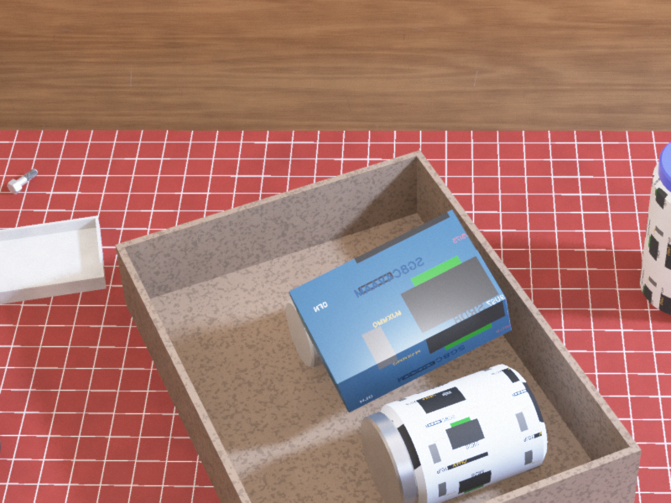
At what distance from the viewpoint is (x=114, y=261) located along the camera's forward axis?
1573 mm

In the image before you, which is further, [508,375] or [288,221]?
[288,221]

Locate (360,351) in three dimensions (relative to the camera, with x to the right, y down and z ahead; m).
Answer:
(0.020, 0.080, 1.326)

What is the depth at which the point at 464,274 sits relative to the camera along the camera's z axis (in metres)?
1.342

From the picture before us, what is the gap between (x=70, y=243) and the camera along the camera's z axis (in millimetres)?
1589

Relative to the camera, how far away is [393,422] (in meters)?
1.301

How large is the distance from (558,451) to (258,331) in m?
0.294

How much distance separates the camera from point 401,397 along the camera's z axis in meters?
1.431

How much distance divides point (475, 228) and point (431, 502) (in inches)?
11.13

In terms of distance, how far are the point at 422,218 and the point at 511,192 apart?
97 millimetres

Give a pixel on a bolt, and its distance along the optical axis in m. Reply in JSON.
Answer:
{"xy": [21, 181], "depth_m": 1.648}

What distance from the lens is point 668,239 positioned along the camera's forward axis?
4.697 feet

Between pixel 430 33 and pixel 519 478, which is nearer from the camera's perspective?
pixel 519 478

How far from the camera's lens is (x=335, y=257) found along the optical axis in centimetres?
156.1

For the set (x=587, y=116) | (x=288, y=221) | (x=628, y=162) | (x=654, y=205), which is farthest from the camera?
(x=587, y=116)

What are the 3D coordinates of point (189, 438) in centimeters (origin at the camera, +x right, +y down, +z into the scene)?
(-12.4, 15.9, 141.0)

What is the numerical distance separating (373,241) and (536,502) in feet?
1.250

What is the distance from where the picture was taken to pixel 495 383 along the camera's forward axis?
1320 millimetres
